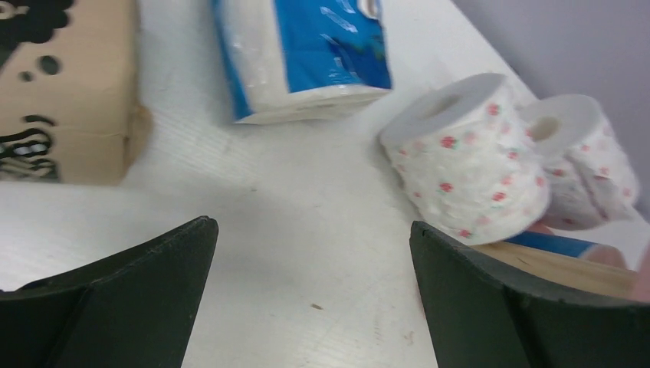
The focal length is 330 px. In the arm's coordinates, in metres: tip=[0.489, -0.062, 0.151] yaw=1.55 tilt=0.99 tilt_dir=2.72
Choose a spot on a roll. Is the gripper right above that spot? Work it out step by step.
Roll: pixel (457, 143)
Where the gripper would land: (233, 207)
Gap right in the picture ≈ 0.141 m
Gap up in the picture ≈ 0.050 m
Picture right, in the arm's axes = (cos(yaw), sin(yaw)) = (cos(1.55), sin(1.55)) = (0.021, 1.000)
Picture up, in the arm's axes = (-sin(yaw), cos(yaw)) = (-1.000, 0.021)
Move = gap right × picture right + gap up × picture up = 0.141 × (0.021, 1.000) + 0.050 × (-1.000, 0.021) = (-0.047, 0.142) m
New position = tip + move = (0.489, -0.062) + (-0.047, 0.142) = (0.442, 0.080) m
Distance to move = √((-0.047)² + 0.142²) = 0.150 m
Lined up (within 0.02 m)? 0.150 ≥ 0.02, so no
